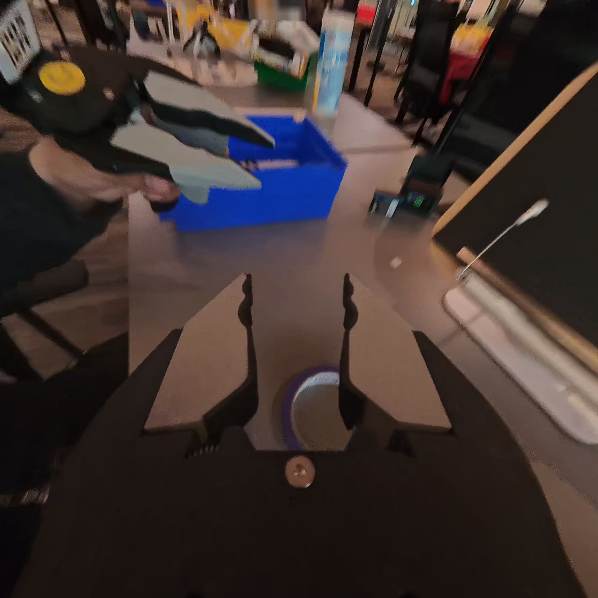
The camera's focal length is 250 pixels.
Prompt: I'd like the distance from the camera to the blue bin seen at x=278, y=191. A rough figure will do.
Response: 39cm

Prompt: From the camera, how far is the spot at pixel x=431, y=169? A rough figure will do.
Response: 50cm

Prompt: How far off is the spot at pixel x=292, y=108 from the blue bin seen at x=278, y=191? A rough figure will do.
Response: 63cm

Prompt: Depth estimate for the spot at pixel x=100, y=424, please. A rough figure will do.
Response: 6cm

Prompt: Camera distance of the spot at pixel x=292, y=108? A rough figure will do.
Response: 83cm

Prompt: Of the two, the spot at pixel x=370, y=152 and the spot at pixel x=277, y=352, which is closest to the camera?
Response: The spot at pixel x=277, y=352

Prompt: distance camera the spot at pixel x=472, y=271
A rough figure will do.
Response: 29cm

